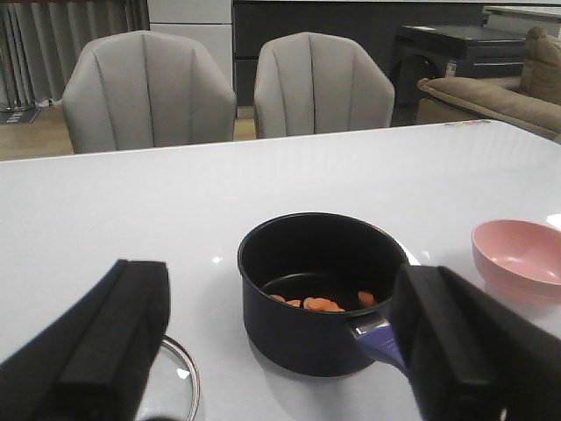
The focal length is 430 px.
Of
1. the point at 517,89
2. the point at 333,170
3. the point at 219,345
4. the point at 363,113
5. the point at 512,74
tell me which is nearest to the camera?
the point at 219,345

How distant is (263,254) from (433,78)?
6.051 feet

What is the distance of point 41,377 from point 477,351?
7.5 cm

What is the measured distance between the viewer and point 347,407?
37.9 centimetres

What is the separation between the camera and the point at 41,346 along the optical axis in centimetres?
7.5

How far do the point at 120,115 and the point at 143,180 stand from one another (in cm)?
61.4

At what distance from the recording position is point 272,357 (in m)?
0.415

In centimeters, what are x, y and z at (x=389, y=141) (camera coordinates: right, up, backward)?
(24.7, 11.2, -98.1)

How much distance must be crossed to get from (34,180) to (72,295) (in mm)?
344

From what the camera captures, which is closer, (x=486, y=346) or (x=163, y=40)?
(x=486, y=346)

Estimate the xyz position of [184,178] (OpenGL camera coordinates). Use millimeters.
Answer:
(-175, 23, -778)

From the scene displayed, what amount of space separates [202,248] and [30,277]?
0.677 ft

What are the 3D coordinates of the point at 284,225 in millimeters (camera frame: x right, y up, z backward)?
(4, -41, -500)

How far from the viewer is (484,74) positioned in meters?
2.007

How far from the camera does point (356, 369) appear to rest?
16.05 inches

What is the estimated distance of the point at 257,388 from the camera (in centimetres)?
39.3

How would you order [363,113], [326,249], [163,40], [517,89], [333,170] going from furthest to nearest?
[517,89] > [363,113] > [163,40] > [333,170] > [326,249]

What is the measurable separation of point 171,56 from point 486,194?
0.982 meters

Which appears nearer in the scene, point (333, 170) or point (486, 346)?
point (486, 346)

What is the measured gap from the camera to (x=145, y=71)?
131.9 cm

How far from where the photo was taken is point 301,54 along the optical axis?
4.650ft

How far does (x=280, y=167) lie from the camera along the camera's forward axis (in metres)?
0.838

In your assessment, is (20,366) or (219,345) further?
(219,345)
